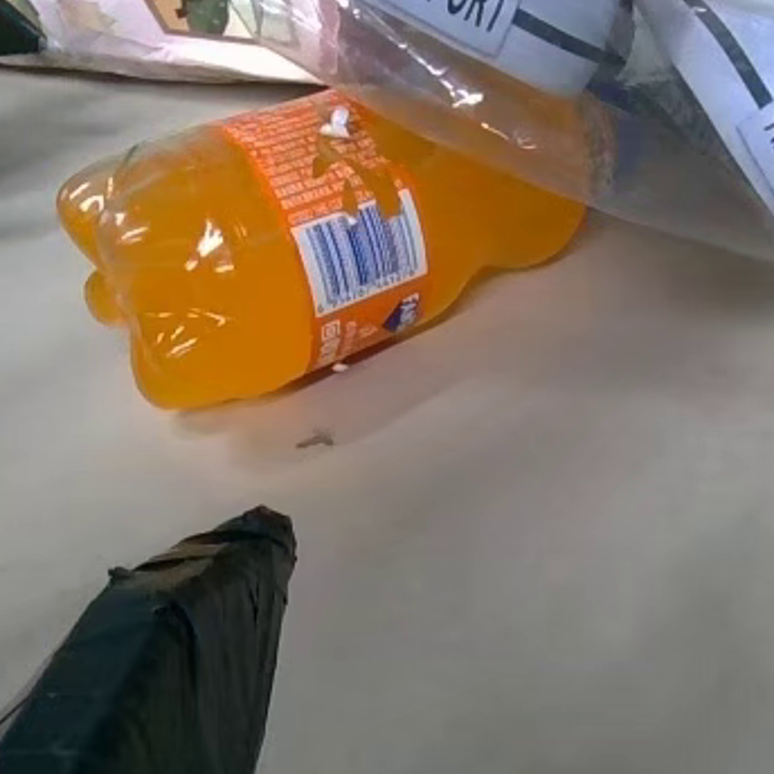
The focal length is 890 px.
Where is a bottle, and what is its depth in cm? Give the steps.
Pixel: (264, 244)
Opposite edges: (272, 108), (373, 343)
Apparent size = √((373 − 272)² + (343 − 108)²) = 256 px
Real size ≈ 5.5 cm
Depth = focal length × real size ÷ apparent size = 890 × 5.5 ÷ 256 = 19.1 cm
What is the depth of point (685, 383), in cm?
20.5
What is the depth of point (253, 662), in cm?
8.8
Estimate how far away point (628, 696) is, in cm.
14.5
